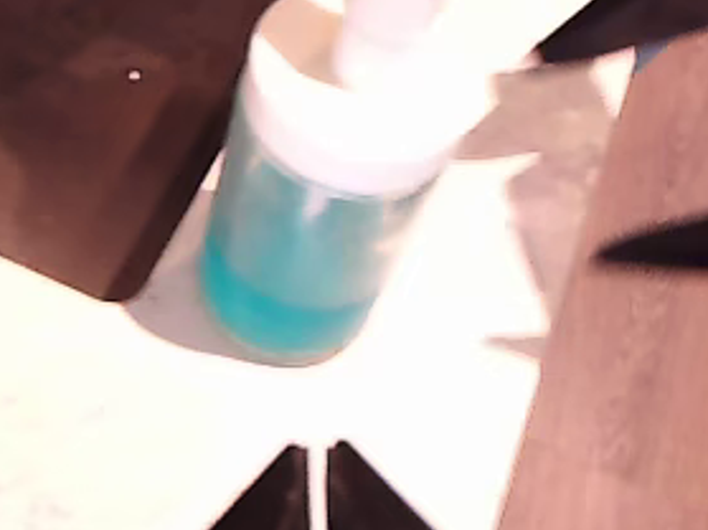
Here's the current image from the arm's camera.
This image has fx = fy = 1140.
direct distance the surface at (541, 173)–the surface at (300, 232) (centimetres): 15.7
lens-to-surface at (704, 145) distance (centimetres): 153.0
camera-to-surface at (491, 381) distance (centimetres): 37.4
the surface at (531, 214) z-depth (centimetres): 41.5
